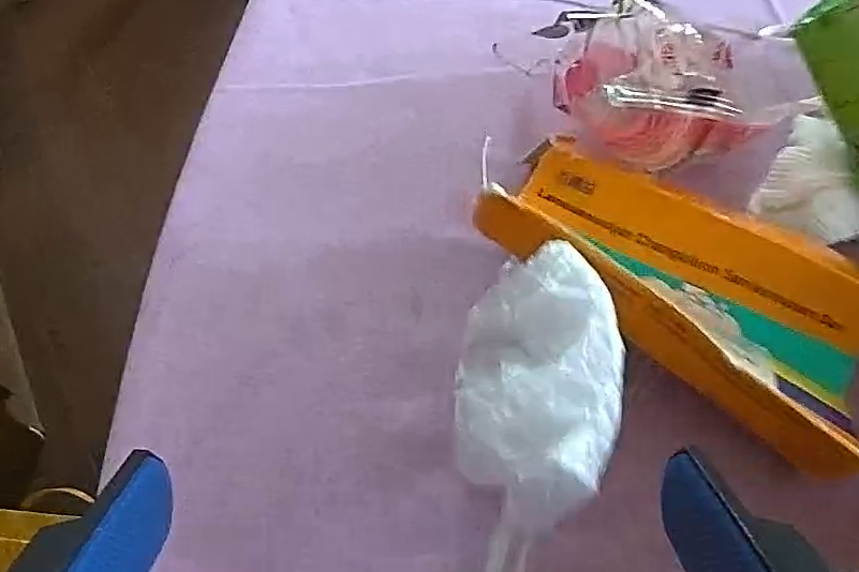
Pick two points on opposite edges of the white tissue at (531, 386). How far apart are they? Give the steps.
Physical size ≈ 3.0 cm
Endpoints: (455, 383), (622, 391)
Apparent size = √((622 − 455)² + (391 − 383)²) = 167 px
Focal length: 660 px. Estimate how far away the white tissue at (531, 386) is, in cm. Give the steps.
Depth = focal length × physical size ÷ apparent size = 660 × 3.0 ÷ 167 = 11.9 cm
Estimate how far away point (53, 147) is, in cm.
91.4
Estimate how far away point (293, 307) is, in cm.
17.5
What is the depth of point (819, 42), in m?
0.142
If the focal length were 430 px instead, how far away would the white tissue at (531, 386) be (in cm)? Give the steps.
Depth = focal length × physical size ÷ apparent size = 430 × 3.0 ÷ 167 = 7.7 cm
